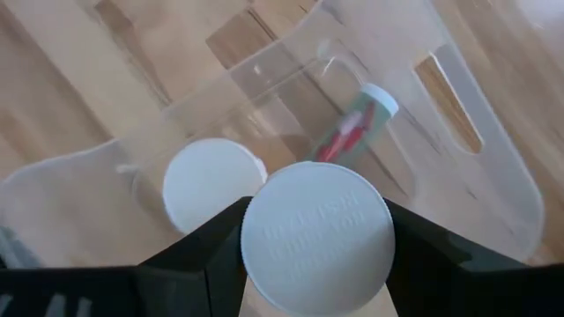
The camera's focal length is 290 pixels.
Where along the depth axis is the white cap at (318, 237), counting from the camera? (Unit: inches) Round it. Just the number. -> 3
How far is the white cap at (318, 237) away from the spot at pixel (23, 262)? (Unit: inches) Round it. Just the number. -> 9
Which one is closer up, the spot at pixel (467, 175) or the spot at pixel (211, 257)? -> spot at pixel (211, 257)
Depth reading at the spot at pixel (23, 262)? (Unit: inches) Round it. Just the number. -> 8
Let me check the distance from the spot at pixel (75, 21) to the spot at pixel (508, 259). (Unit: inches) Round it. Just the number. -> 10
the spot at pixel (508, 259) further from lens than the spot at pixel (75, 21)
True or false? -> False.
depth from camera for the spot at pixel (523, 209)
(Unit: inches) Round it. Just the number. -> 8
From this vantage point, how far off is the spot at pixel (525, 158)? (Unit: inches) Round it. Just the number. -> 8
